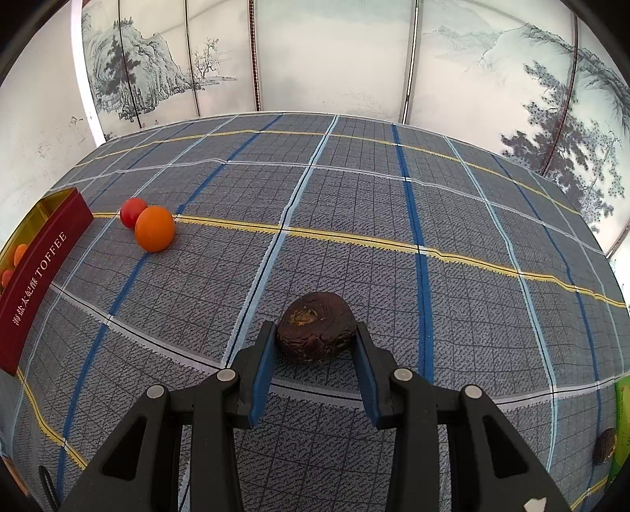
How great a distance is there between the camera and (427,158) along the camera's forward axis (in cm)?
27.9

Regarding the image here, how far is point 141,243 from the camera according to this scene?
155mm

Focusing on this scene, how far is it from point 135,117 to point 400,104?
1.460 metres

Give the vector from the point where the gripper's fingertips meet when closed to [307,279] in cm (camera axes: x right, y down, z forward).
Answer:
(-0.5, -2.9, 2.2)

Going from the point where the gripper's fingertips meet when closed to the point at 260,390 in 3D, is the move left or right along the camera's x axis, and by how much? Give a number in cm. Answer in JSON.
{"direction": "left", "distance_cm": 1.9}

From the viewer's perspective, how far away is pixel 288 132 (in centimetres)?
32.4

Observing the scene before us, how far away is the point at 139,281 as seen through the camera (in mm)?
149

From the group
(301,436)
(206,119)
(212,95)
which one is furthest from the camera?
(212,95)

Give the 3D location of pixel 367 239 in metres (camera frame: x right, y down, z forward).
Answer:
(0.040, -0.020, 0.174)

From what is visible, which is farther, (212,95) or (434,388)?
(212,95)

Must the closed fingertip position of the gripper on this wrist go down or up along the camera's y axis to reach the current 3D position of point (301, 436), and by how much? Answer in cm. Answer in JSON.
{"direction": "down", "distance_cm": 4.2}

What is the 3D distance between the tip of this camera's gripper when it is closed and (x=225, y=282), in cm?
6.7

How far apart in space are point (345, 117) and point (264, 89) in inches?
18.96

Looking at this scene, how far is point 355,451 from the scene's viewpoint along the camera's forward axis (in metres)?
0.087

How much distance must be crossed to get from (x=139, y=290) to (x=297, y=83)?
77.4 centimetres

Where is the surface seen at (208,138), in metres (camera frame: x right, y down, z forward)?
(-0.173, -0.213, 0.332)

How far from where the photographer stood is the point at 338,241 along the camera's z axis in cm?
17.3

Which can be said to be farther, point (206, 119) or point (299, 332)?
point (206, 119)

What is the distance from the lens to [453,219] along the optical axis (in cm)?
19.4

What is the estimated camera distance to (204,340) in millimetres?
124

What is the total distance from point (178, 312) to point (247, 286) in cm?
4.9

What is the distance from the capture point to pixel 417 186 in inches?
8.92

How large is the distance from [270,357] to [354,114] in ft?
2.585

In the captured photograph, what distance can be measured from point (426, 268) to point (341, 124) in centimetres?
31.3

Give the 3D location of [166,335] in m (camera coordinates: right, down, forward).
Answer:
(-0.089, 0.042, 0.124)

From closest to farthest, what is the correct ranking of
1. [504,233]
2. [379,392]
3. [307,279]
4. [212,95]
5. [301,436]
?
[379,392]
[301,436]
[307,279]
[504,233]
[212,95]
